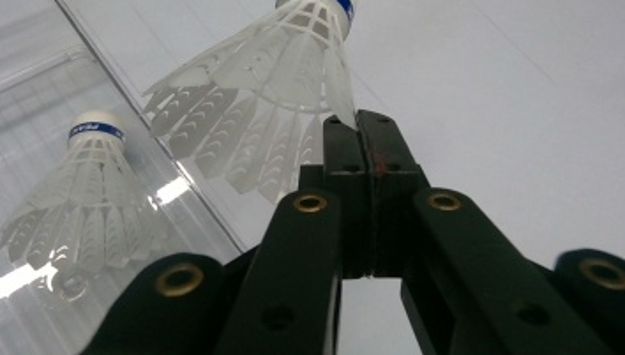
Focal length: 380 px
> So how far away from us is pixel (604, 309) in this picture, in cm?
The camera is 5.3 cm from pixel (604, 309).
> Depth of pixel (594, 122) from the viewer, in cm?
About 26.4 cm.
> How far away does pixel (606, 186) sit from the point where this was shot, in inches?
I'd say 9.8 in.
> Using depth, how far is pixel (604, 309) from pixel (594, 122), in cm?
About 27.3 cm apart.
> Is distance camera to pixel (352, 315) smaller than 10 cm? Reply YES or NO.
NO
